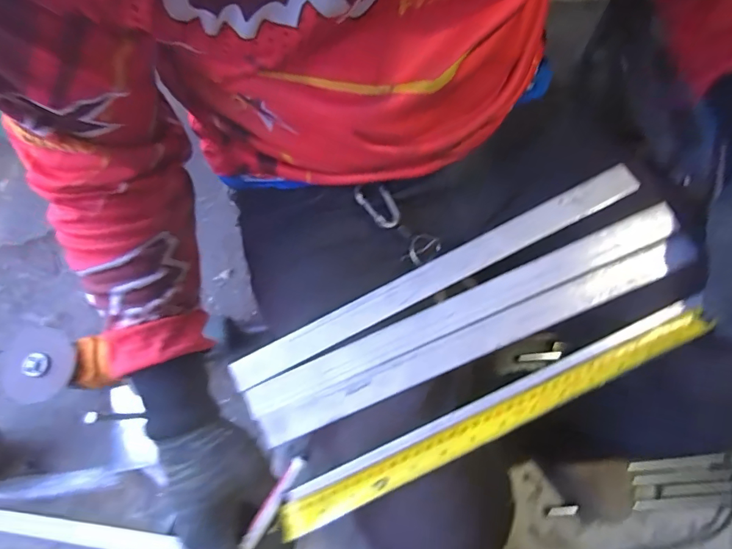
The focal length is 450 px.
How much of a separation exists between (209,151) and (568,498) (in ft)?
2.60

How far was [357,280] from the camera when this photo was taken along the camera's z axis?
39.8 centimetres

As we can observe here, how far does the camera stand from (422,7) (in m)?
0.28

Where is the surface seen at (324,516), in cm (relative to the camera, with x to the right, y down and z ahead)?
(-3.1, 18.1, 33.7)

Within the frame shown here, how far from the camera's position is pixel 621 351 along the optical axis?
0.35 metres

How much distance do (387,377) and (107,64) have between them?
0.921ft

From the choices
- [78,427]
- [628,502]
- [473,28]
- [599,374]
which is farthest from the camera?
[628,502]

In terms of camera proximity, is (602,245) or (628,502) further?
(628,502)

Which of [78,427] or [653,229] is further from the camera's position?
[78,427]

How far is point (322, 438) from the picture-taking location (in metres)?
0.39

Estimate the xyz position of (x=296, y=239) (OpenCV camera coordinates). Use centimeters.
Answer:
(-6.0, -3.0, 38.9)

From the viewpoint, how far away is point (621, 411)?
1.680ft

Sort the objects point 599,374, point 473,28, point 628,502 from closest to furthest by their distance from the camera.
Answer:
point 473,28
point 599,374
point 628,502

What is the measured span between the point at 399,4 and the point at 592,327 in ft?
0.91

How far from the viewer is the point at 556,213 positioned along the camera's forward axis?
1.244 feet

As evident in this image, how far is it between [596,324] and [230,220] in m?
0.53

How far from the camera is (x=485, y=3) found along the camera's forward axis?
0.938ft

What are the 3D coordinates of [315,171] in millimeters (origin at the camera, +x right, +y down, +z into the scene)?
(-40, -83, 359)

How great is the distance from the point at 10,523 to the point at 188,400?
470 mm

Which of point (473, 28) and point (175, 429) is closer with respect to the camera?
point (473, 28)

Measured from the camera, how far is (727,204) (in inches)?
12.80

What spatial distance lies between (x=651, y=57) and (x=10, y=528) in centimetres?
93.6

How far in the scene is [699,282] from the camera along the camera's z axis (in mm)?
350
